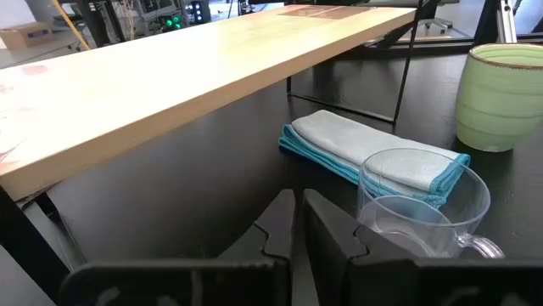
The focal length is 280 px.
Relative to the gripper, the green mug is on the right.
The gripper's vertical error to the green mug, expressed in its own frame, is 2.4 cm up.
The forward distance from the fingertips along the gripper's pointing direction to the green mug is 19.0 cm.
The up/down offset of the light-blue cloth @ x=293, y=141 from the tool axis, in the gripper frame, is 4.9 cm down.
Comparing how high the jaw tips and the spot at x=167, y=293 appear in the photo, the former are higher.
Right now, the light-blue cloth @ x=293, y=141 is 25.0 cm from the gripper tips.
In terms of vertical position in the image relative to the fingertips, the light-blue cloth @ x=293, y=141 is further up.
